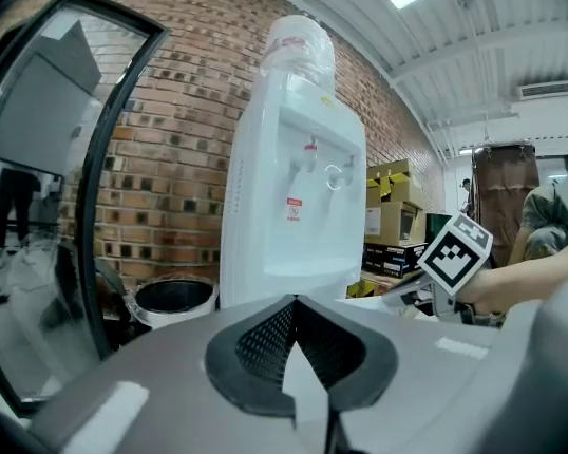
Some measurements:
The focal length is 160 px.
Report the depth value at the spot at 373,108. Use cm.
It's about 114.2 cm away.
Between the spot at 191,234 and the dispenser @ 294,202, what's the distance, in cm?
roughly 44.3 cm
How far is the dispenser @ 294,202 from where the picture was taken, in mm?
The depth is 302 mm.
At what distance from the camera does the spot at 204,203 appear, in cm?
About 56.2 cm from the camera.
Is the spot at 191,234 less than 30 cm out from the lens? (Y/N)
N
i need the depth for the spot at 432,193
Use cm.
I'd say 227.6 cm.
